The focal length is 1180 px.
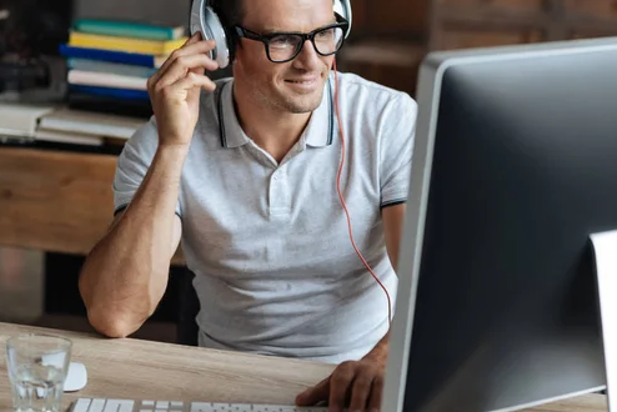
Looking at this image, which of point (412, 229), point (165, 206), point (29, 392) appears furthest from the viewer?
point (165, 206)

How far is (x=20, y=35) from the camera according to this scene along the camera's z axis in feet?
10.4

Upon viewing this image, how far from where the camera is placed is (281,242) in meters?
1.88

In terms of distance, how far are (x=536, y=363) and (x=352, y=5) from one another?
1.88m

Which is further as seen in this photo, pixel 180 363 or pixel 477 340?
pixel 180 363

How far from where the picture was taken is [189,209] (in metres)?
1.90

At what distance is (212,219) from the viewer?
188 centimetres

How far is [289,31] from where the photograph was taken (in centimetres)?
183

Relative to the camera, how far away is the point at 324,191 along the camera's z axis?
190 cm

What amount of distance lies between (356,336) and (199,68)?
0.50 meters

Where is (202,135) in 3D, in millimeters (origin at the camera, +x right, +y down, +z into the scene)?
(-172, -115, 1928)

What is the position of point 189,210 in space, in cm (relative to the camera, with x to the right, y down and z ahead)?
(-19, 1, 190)

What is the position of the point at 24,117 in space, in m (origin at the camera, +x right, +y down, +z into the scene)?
(-0.69, -0.21, 2.87)

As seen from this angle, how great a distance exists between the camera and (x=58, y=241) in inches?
114

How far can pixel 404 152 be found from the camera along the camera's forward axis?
6.26ft

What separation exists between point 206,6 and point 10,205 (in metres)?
1.25

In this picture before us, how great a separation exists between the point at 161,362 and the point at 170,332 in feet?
5.48

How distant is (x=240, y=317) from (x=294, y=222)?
0.62 ft

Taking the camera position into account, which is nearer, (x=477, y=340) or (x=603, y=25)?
(x=477, y=340)

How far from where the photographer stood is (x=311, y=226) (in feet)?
6.19

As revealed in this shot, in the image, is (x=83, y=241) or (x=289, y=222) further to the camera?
(x=83, y=241)

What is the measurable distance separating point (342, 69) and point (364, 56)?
2.4 inches

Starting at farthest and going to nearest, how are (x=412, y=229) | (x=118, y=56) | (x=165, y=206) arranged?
1. (x=118, y=56)
2. (x=165, y=206)
3. (x=412, y=229)
